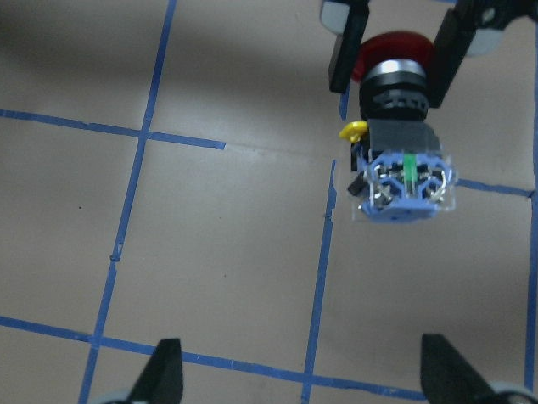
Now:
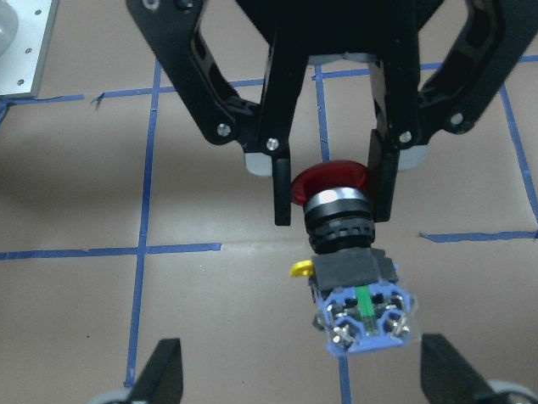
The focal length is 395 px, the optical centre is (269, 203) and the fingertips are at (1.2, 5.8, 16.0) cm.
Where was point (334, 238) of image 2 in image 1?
[391, 108]
